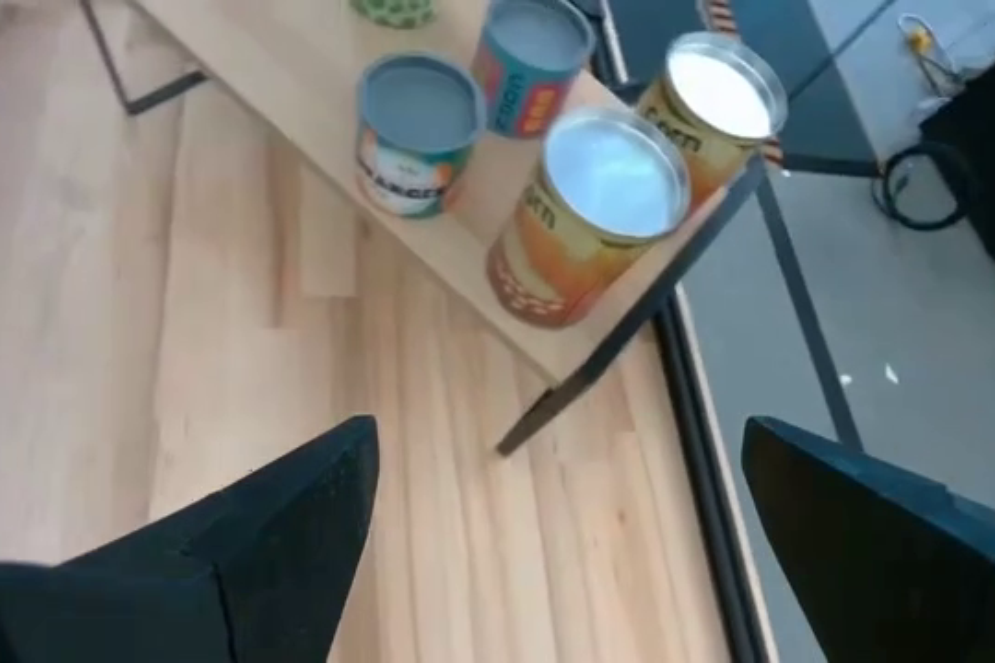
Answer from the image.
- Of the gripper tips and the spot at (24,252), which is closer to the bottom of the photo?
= The gripper tips
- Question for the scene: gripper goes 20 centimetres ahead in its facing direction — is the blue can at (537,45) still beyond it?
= Yes
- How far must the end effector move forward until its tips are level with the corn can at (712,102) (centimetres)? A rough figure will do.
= 22
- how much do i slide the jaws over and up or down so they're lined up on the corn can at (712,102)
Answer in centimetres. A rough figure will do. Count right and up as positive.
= (+9, +6)
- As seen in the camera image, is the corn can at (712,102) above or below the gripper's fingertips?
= Above
